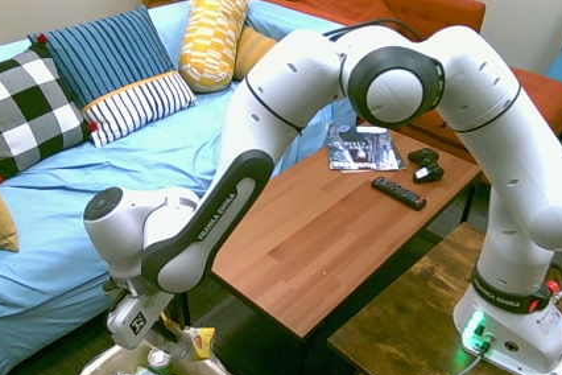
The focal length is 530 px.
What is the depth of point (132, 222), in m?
0.79
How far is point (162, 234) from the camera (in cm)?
75.3
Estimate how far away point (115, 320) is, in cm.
84.4
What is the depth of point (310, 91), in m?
0.70
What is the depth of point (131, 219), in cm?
79.1
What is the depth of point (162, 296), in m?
0.92
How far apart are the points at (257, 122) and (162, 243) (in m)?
0.22
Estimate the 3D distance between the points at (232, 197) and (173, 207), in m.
0.13
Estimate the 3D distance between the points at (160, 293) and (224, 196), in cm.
30.2
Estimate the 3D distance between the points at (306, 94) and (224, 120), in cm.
12.5
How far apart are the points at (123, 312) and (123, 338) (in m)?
0.04
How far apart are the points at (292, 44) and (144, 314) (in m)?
0.51
